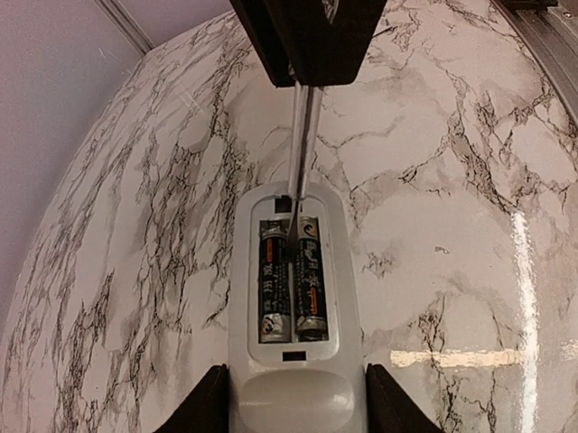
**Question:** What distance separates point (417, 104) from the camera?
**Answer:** 8.0 inches

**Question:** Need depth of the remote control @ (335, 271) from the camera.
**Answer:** 4.0 inches

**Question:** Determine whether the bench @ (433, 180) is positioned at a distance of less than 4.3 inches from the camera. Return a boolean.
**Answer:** false

